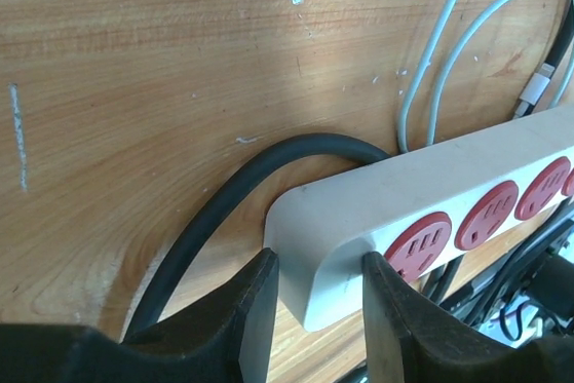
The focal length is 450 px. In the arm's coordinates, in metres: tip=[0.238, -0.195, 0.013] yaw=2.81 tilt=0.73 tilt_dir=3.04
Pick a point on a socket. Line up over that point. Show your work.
Socket: pixel (361, 212)
Where the gripper would land: (317, 251)
Error right in the picture: about 0.013 m
Error up in the picture: about 0.015 m
Picture right, in the arm's axes = (cos(yaw), sin(yaw)) = (cos(2.81), sin(2.81)) = (-0.946, 0.326)
Picture up, in the arm's axes = (-sin(yaw), cos(yaw)) = (-0.326, -0.946)
Move = error right * picture right + error up * picture up = 0.013 * (-0.946, 0.326) + 0.015 * (-0.326, -0.946) = (-0.017, -0.010) m
New position = tip + move = (0.238, -0.195) + (-0.017, -0.010) = (0.221, -0.205) m
Length of the move = sqrt((-0.017)^2 + (-0.010)^2) = 0.01972 m
Lined up before the move (within 0.02 m)? 0.01972 < 0.02, so yes
